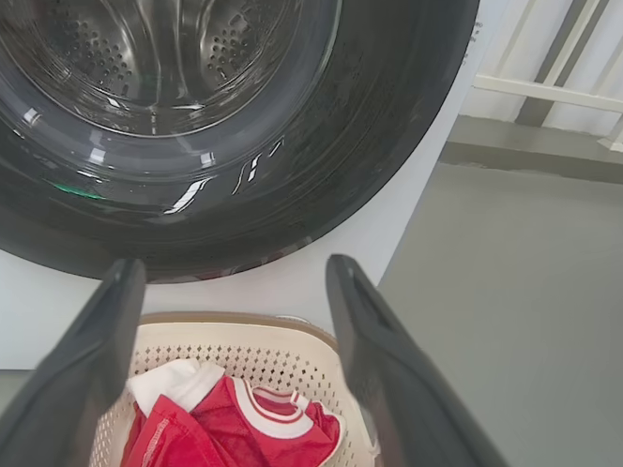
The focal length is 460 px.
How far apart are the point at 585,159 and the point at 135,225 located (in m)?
1.654

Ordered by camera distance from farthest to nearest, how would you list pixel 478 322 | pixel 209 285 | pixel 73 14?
1. pixel 478 322
2. pixel 209 285
3. pixel 73 14

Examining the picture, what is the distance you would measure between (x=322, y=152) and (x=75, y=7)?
0.826 feet

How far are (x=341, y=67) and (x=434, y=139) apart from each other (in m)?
0.118

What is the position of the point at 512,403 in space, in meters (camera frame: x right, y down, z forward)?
(0.325, 0.278, 0.802)

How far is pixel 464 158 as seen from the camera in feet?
5.065

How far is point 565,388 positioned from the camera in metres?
0.881

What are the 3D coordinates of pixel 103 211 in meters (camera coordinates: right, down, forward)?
(-0.195, -0.021, 0.407)

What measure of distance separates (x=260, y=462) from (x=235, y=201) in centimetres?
28.7

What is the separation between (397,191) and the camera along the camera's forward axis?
1.596 feet

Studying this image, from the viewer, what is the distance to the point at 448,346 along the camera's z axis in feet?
2.813

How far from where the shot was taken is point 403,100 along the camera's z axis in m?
0.407

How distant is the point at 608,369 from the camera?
0.975 meters

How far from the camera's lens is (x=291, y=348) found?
58.2cm

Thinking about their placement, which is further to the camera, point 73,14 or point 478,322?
point 478,322

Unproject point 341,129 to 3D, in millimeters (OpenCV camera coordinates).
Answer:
(28, -97, 432)

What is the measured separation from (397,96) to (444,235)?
801mm

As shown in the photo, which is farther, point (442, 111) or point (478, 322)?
point (478, 322)

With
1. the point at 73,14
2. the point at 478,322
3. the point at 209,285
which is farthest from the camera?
the point at 478,322

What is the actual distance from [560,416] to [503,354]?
0.131 metres

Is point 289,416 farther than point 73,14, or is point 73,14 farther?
point 289,416

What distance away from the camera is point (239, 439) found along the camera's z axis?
496 mm

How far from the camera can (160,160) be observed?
0.430 meters
